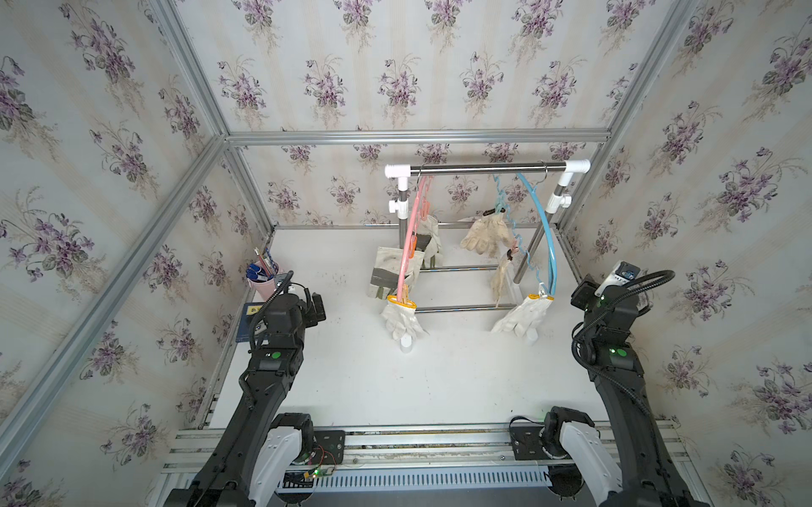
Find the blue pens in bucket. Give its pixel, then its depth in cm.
(265, 269), 98.0 cm
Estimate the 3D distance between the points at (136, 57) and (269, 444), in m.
0.842
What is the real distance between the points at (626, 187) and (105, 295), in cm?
131.0
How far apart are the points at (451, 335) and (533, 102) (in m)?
0.743
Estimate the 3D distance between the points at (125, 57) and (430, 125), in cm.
74.0
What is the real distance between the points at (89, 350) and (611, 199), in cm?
134.7
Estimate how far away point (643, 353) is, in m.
0.889
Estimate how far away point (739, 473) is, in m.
0.635
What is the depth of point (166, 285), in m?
0.754
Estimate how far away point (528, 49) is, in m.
0.823
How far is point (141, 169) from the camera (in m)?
0.684
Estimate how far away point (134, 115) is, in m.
0.665
